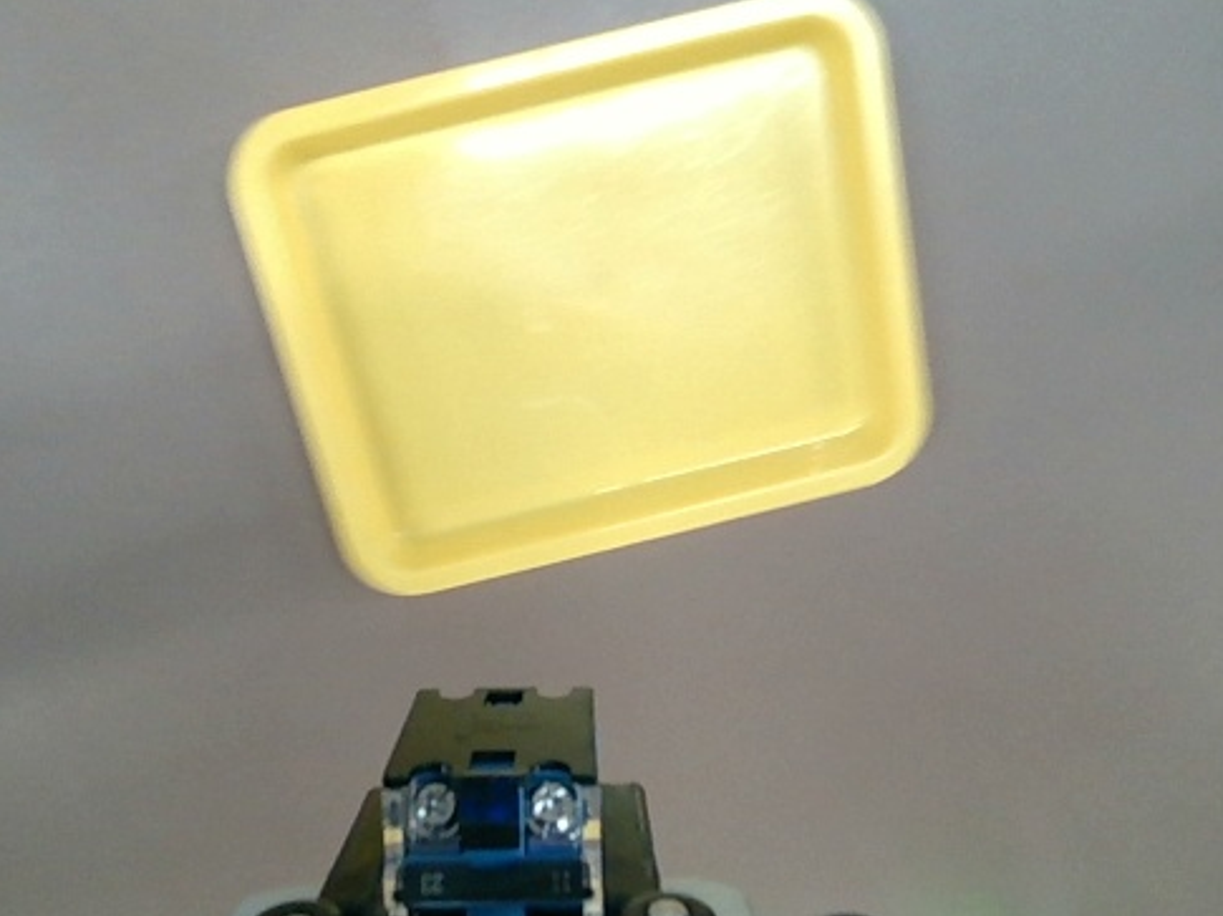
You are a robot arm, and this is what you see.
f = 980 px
The physical width of the yellow tray @ (588, 286) comes out to 34cm.
The distance from the camera to the yellow tray @ (588, 286) is 53cm.
